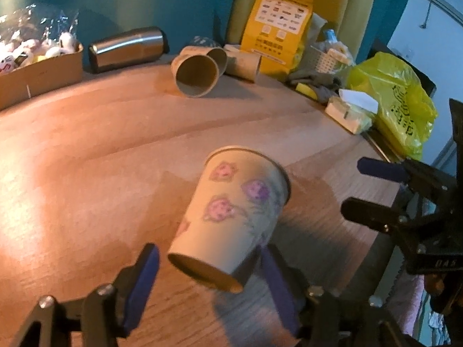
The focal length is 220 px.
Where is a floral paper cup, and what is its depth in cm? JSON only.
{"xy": [234, 214], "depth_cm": 11.7}
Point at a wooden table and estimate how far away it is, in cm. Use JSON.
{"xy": [52, 179], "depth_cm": 17.4}
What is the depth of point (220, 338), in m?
0.126
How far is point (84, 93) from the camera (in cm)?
28.2
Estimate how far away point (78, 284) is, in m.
0.126
